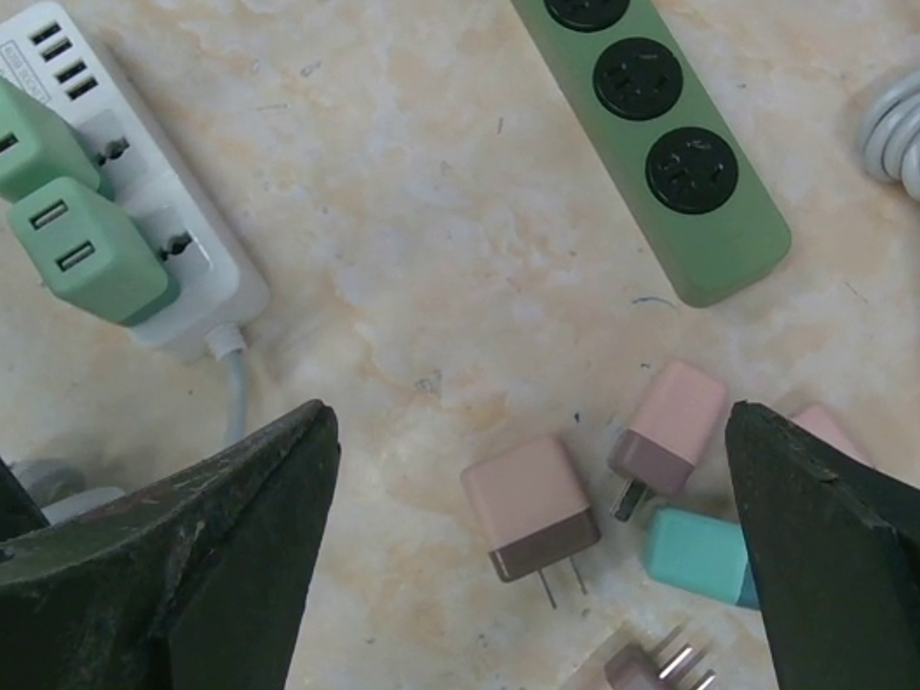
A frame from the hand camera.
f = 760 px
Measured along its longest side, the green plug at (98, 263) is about 54 millimetres.
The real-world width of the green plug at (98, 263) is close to 36 millimetres.
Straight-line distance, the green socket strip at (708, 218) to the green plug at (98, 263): 217 millimetres.
